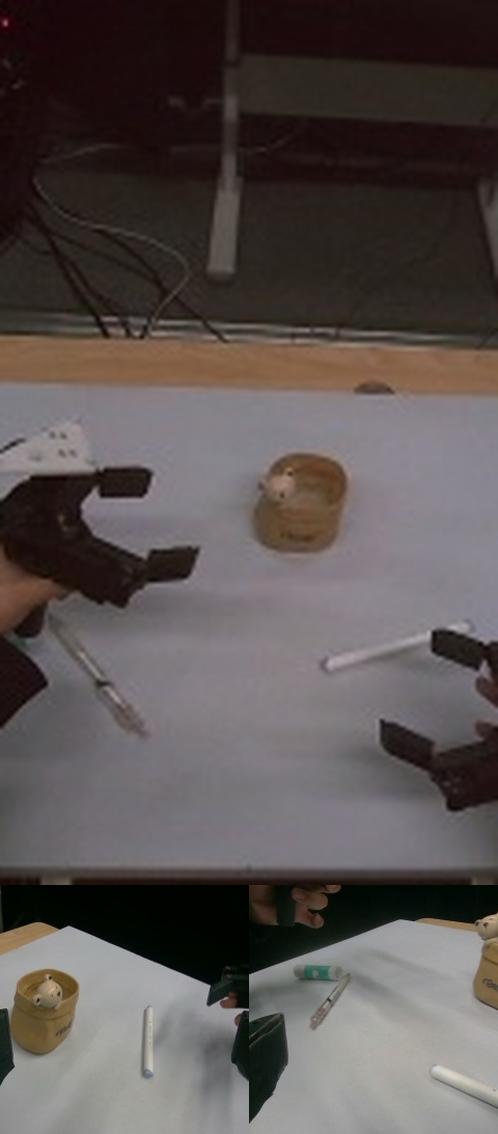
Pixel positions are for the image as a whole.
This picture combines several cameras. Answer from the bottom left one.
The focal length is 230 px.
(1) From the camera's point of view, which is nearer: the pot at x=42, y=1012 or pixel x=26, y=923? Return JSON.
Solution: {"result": "pot at x=42, y=1012"}
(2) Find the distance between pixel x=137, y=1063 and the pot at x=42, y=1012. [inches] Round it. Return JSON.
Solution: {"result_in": 6}
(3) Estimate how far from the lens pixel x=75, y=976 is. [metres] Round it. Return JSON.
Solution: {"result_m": 0.43}
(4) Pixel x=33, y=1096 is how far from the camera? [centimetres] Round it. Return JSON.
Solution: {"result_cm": 23}
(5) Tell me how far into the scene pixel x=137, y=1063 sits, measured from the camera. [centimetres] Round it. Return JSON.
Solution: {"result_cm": 31}
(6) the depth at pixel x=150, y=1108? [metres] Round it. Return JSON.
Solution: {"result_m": 0.27}
